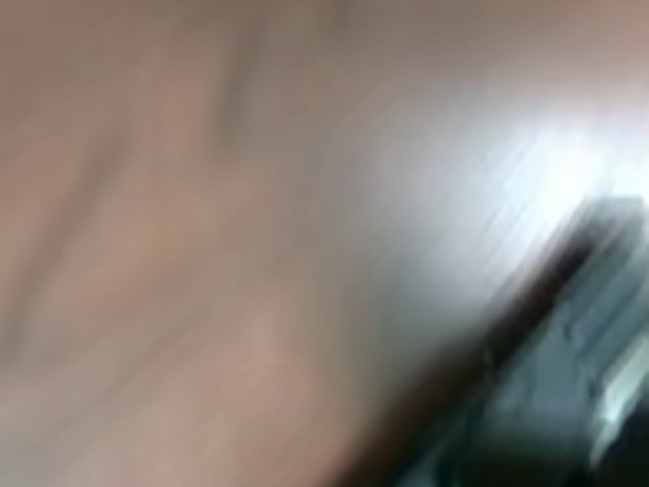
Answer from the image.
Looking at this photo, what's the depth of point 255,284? Looking through the camera, point 255,284 is about 47.5 centimetres away.
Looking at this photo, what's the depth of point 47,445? Looking through the camera, point 47,445 is about 39.7 centimetres away.
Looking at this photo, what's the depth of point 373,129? Looking through the camera, point 373,129 is about 53.2 centimetres away.
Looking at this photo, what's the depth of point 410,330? Looking through the camera, point 410,330 is about 54.5 centimetres away.
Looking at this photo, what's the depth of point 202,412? Looking through the camera, point 202,412 is about 45.1 centimetres away.
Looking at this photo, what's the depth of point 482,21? Looking through the camera, point 482,21 is about 59.5 centimetres away.
